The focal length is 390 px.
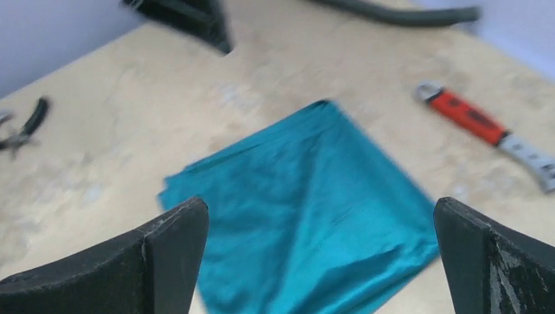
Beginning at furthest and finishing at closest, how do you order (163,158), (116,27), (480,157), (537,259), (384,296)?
(116,27) > (163,158) > (480,157) > (384,296) > (537,259)

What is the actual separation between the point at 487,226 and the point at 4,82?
2.315ft

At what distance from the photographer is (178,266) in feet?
0.403

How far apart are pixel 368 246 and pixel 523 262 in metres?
0.339

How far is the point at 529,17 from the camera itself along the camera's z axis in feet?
1.684

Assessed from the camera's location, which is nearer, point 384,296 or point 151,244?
point 151,244

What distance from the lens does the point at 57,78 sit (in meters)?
0.612

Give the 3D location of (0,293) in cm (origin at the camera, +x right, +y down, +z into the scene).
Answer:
(-4.0, 2.0, 6.1)

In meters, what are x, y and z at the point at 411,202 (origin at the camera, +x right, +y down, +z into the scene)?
(0.153, 0.052, 0.430)

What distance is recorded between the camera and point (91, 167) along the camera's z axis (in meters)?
0.513

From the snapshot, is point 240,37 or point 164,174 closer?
point 164,174

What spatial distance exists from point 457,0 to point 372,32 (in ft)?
0.491

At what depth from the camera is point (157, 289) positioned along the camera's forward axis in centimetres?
10.9

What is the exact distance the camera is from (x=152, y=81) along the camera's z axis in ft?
1.926

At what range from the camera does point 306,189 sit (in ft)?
1.494

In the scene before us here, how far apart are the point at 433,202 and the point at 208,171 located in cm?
26.7

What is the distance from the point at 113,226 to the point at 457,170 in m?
0.404

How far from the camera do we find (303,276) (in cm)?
39.7

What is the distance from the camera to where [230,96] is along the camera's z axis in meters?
0.554

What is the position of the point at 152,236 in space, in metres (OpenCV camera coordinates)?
(-0.032, 0.021, 0.107)

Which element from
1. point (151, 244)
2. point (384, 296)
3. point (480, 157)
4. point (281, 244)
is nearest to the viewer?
point (151, 244)

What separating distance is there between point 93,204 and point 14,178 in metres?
0.116

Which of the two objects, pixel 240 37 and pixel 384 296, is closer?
pixel 384 296
